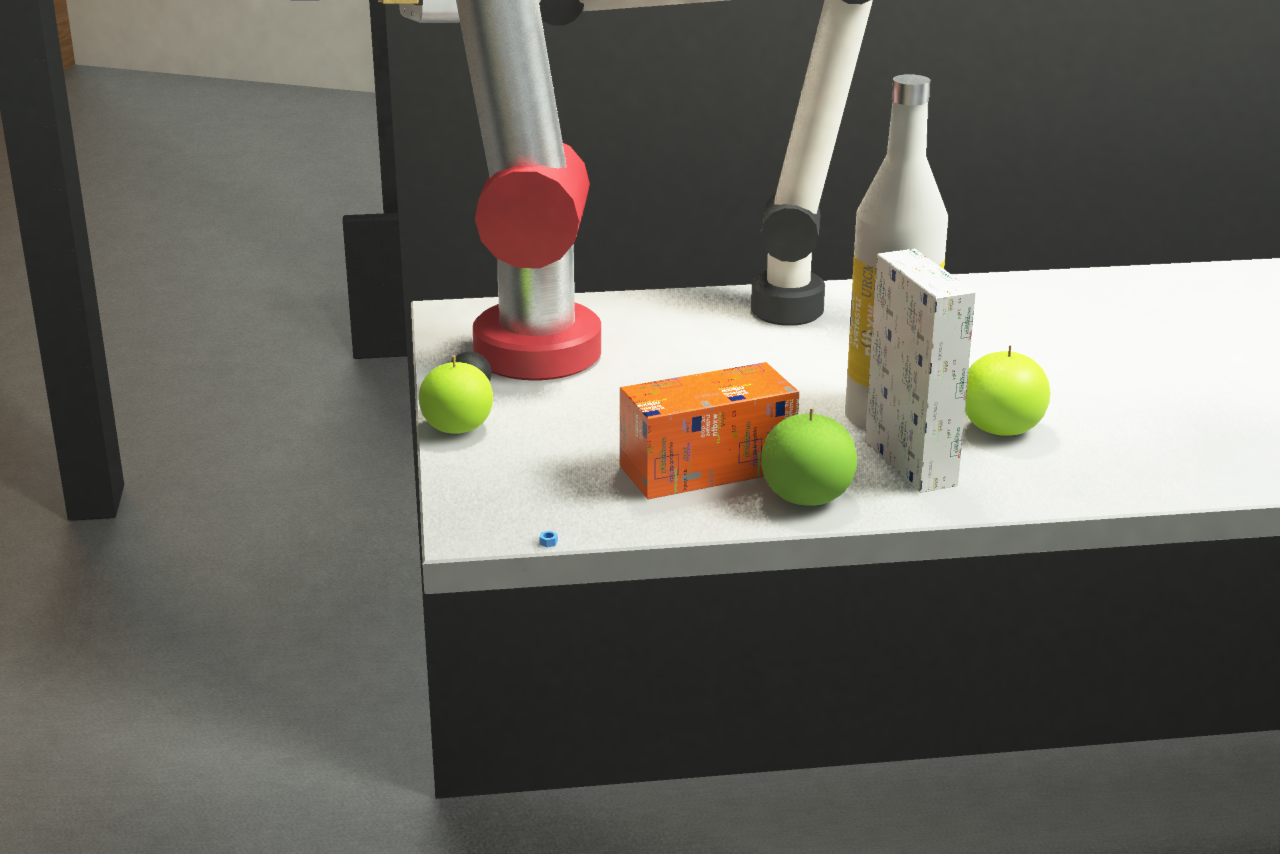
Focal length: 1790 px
**Question:** Find the depth of the box at (919, 368). I need it in centimeters. A rough figure will do.
**Answer:** 142

**Question:** Quick one: depth of the nut at (548, 539) (centimeters)? A rough figure will do.
**Answer:** 137

**Question:** What is the true 3D distance from the box at (919, 368) to the nut at (548, 539) (centimeters)? A rough figure will do.
**Answer:** 32

**Question:** The surface at (15, 762) is how far from the camera (centimeters)? A rough figure will do.
**Answer:** 250

**Question:** What's the distance from my viewpoint to the surface at (286, 291) (centimeters)? A rough figure will do.
**Answer:** 403

**Question:** Please tell me whether the surface at (503, 371) or the surface at (215, 544) is farther from the camera.
**Answer:** surface at (215, 544)

**Question:** How far back from the lens is the surface at (782, 460) (centimeters)? A rough figure will do.
**Answer:** 140

